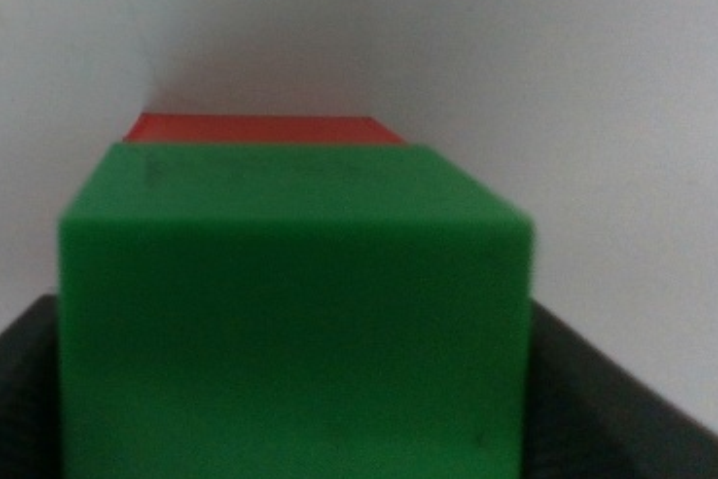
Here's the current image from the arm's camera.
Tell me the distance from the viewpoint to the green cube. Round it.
Around 0.09 metres
